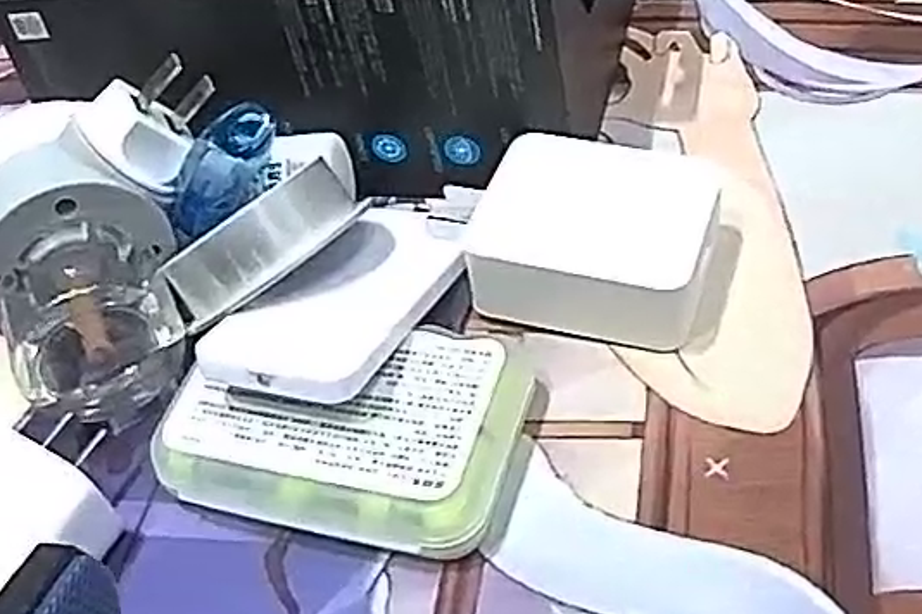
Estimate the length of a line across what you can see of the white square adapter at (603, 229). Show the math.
True size: about 5.0 cm
Endpoints: (580, 339), (621, 145)
Apparent size = sqrt((621 - 580)^2 + (339 - 145)^2) = 198 px
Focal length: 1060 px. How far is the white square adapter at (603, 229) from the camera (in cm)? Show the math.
Distance = focal length * true size / apparent size = 1060 * 5.0 / 198 = 26.8 cm
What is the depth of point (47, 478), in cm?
20.7
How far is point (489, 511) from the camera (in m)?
0.212
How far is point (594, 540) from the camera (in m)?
0.213
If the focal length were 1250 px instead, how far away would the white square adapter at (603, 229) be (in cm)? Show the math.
Distance = focal length * true size / apparent size = 1250 * 5.0 / 198 = 31.6 cm
